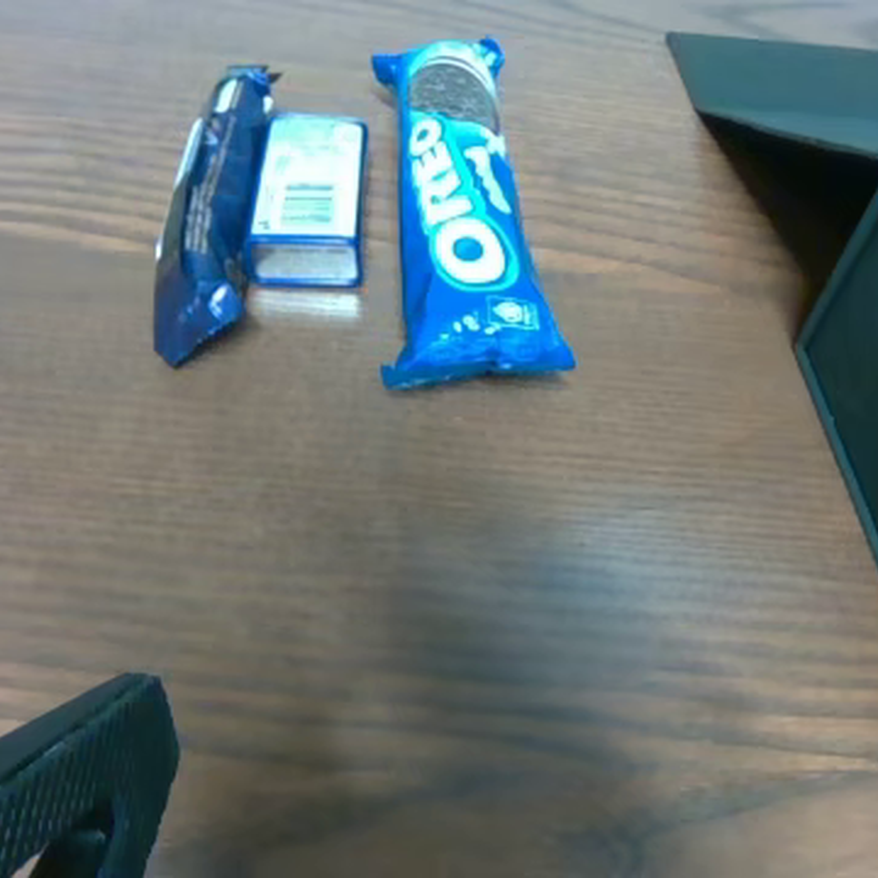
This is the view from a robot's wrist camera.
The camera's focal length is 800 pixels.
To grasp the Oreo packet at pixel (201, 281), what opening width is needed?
25 millimetres, roughly.
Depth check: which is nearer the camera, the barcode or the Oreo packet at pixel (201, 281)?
It's the Oreo packet.
